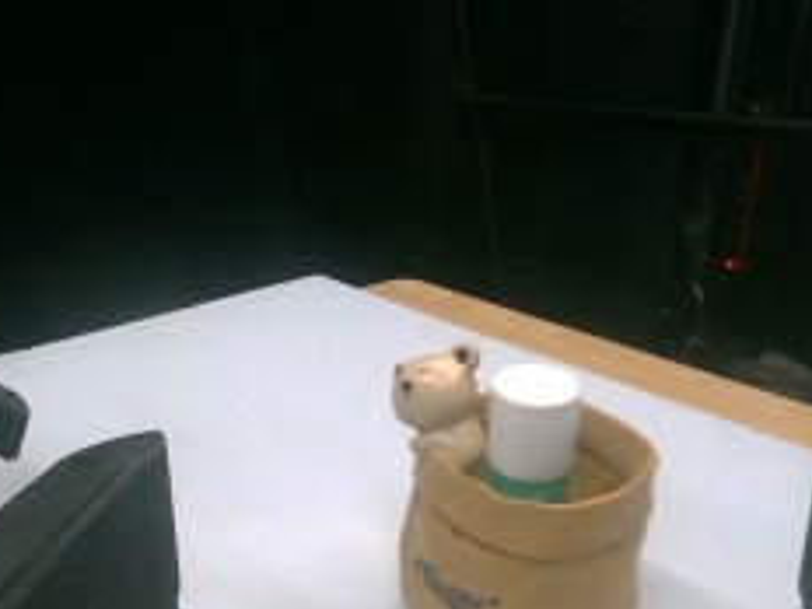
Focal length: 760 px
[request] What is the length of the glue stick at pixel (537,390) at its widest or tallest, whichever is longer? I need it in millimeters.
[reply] 38 millimeters end to end.
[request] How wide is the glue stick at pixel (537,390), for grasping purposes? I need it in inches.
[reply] About 0.9 inches, judging by the image.
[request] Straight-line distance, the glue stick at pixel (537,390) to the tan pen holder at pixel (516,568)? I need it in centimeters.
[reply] About 5.3 centimeters apart.
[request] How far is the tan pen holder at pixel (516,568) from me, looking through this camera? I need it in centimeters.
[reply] That's 22.4 centimeters.
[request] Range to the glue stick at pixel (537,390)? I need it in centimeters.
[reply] Roughly 21.3 centimeters.
